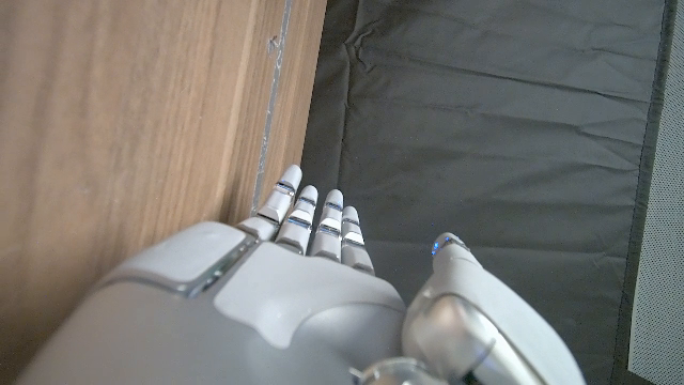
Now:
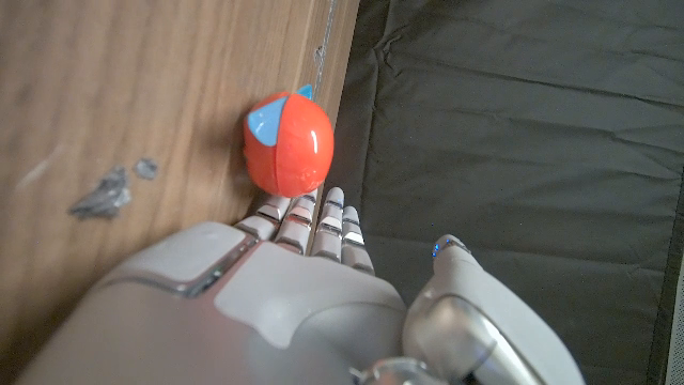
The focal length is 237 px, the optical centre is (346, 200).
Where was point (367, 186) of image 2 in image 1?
[342, 186]
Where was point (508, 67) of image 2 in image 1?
[479, 63]
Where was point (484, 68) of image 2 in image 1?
[456, 64]
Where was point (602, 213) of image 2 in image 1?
[570, 205]
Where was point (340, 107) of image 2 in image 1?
[311, 105]
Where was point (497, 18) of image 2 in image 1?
[467, 14]
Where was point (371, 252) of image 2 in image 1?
hidden
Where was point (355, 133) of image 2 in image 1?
[328, 131]
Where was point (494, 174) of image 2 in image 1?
[468, 170]
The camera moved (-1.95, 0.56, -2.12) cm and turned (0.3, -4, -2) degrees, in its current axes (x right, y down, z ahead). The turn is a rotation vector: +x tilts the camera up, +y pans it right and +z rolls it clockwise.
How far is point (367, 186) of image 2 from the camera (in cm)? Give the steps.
Match in image 1: (342, 186)
Lens distortion: small
Without the rotation = (342, 186) rotated by (-0.3, 4, 2) degrees = (359, 187)
Disparity in x = 359 − 367 = -8 px, too small to triangulate
Estimated depth ≈ 55.6 cm
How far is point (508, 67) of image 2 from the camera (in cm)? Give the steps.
Match in image 1: (479, 63)
Lens distortion: small, but non-square pixels can throw off triangulation
Estimated depth ≈ 55.6 cm
